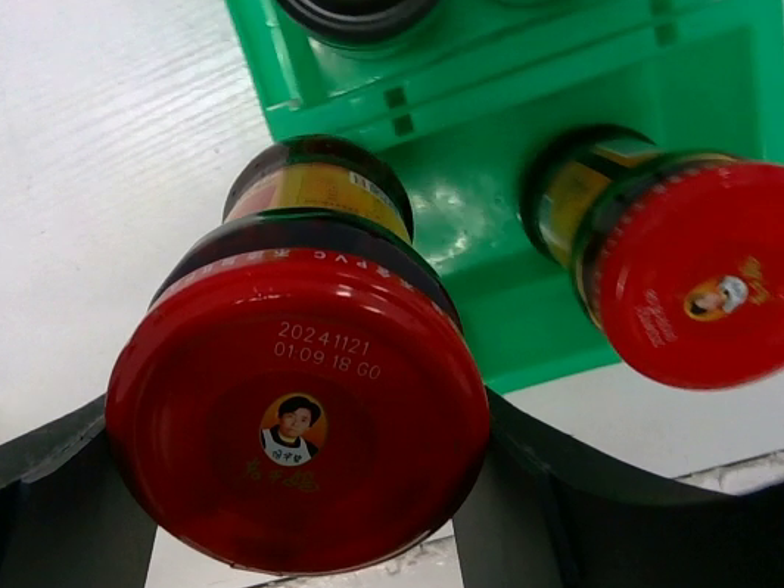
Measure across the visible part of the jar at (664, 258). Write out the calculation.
True size: about 6.7 cm
Edges: (664, 151), (664, 382)
Size in the image = 382 - 151 = 231 px
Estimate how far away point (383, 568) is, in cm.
37.6
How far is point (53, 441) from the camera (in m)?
0.094
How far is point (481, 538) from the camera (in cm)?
10.1
